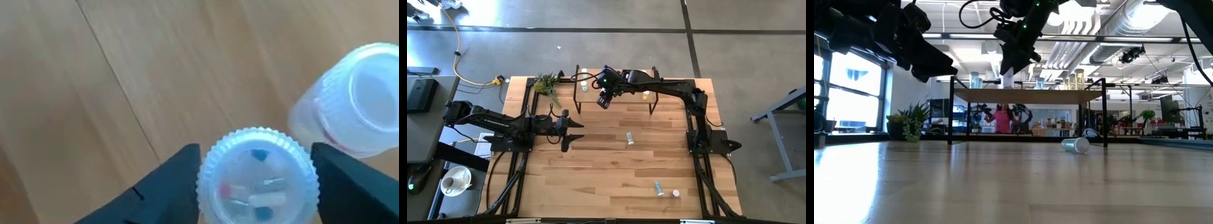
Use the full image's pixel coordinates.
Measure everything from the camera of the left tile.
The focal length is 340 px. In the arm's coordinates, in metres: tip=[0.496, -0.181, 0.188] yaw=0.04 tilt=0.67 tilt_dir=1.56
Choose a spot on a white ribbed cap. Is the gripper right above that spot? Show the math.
White ribbed cap: at (256, 189)
Where the gripper would land: (262, 155)
Gap right in the picture ≈ -0.004 m
Gap up in the picture ≈ -0.012 m
Picture right, in the arm's axes = (cos(yaw), sin(yaw)) = (cos(0.04), sin(0.04)) = (0.999, 0.040)
Picture up, in the arm's axes = (-sin(yaw), cos(yaw)) = (-0.040, 0.999)
Move = gap right × picture right + gap up × picture up = -0.004 × (0.999, 0.040) + (-0.012) × (-0.040, 0.999) = (-0.004, -0.012) m
New position = tip + move = (0.496, -0.181) + (-0.004, -0.012) = (0.492, -0.193) m
Distance to move = √((-0.004)² + (-0.012)²) = 0.013 m
Lined up (within 0.02 m)? 0.013 < 0.02, so yes
